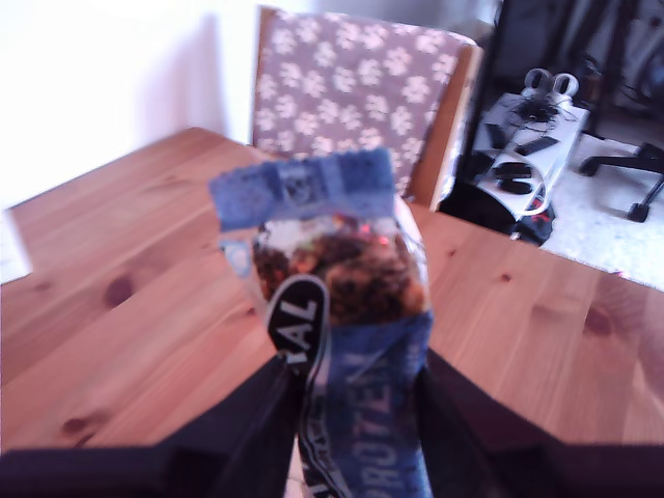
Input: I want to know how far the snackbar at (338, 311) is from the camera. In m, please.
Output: 0.096 meters
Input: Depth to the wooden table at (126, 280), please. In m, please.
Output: 0.464 meters
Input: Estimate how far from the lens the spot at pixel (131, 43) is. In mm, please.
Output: 608 millimeters
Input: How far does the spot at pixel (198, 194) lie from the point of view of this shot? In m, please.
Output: 0.594 meters
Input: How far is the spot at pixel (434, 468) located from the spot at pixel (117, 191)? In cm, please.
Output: 58.7 centimeters
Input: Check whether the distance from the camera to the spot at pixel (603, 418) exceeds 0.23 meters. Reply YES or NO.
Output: YES
